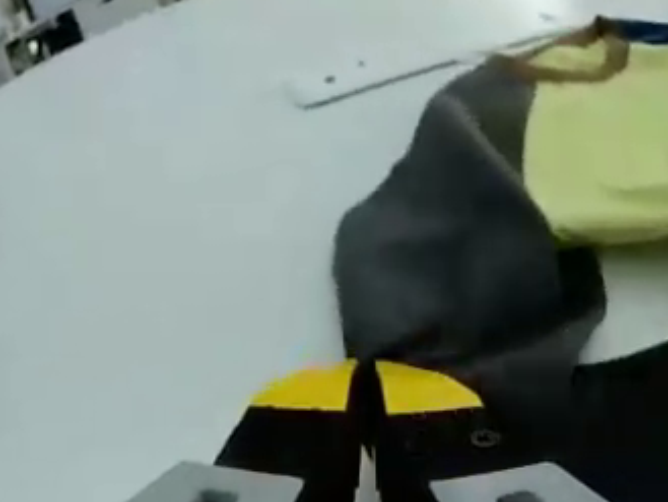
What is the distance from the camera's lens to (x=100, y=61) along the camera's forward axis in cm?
55.5

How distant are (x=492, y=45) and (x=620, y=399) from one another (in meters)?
0.30

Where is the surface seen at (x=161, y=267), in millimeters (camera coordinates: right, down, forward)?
(-95, 11, 224)

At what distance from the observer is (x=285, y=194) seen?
242 mm

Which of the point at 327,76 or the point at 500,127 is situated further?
the point at 327,76

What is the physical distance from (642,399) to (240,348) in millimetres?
158

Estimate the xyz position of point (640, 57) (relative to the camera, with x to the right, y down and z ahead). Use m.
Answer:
(0.228, -0.135, 0.236)

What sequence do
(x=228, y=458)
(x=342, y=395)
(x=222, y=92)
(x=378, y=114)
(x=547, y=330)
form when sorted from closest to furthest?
(x=228, y=458), (x=342, y=395), (x=547, y=330), (x=378, y=114), (x=222, y=92)

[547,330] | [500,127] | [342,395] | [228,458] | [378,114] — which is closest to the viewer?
[228,458]

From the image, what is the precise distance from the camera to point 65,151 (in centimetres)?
36.3

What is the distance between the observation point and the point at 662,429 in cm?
10.3

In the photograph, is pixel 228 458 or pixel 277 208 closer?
pixel 228 458

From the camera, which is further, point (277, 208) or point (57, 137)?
point (57, 137)

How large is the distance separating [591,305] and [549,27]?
0.30 meters

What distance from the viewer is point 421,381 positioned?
0.10 meters

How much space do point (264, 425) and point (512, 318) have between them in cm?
9.4

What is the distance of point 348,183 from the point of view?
23.6cm

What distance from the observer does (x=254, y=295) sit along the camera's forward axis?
198 mm

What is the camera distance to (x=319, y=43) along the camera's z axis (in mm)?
387

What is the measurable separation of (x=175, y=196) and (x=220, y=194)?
3.4cm

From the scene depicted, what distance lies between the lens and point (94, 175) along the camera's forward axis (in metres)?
0.31

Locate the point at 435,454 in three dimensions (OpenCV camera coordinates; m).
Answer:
(0.018, 0.038, 0.073)

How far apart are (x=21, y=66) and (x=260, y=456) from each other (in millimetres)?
2600
